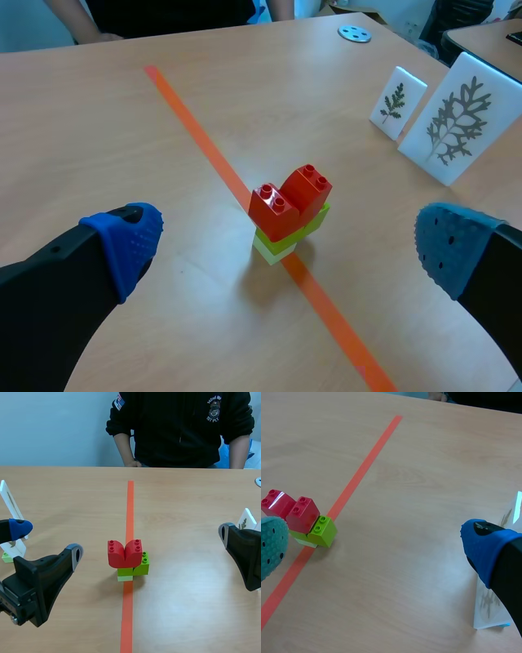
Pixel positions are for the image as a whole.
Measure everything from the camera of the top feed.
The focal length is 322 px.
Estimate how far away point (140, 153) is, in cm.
38.2
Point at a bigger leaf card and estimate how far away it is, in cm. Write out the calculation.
Position in the image: (457, 118)
Opposite edges: (431, 174), (499, 70)
Span in pixels = sqrt((499 - 431)^2 + (174 - 70)^2) = 124 px
True span: about 14.6 cm
Depth = focal length * true span / span in pixels = 322 * 14.6 / 124 = 37.9 cm
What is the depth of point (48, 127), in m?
0.386
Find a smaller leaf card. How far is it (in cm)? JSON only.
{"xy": [399, 102], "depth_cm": 46.0}
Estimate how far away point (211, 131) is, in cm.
42.2
